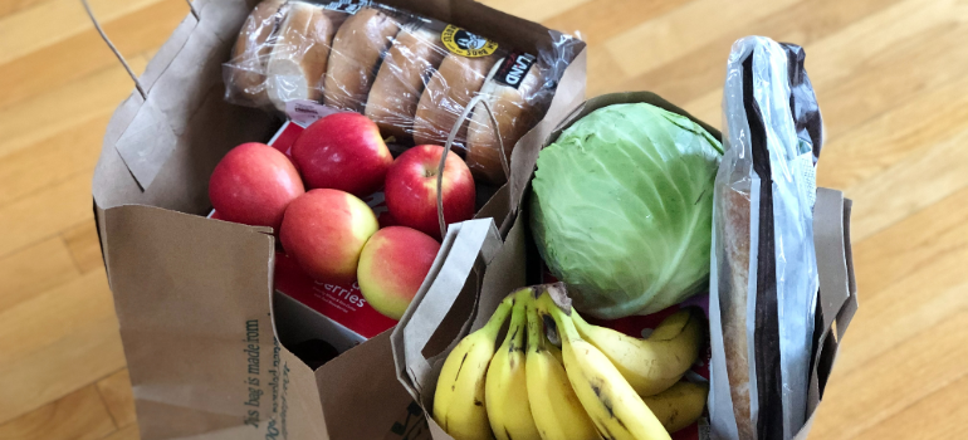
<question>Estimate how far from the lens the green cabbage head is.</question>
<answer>Around 29.9 in.</answer>
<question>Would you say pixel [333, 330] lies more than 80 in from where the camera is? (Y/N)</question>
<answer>N.</answer>
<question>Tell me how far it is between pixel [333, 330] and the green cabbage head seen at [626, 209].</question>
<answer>Around 10.6 in.</answer>
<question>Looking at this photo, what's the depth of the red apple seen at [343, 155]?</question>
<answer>Approximately 34.8 in.</answer>
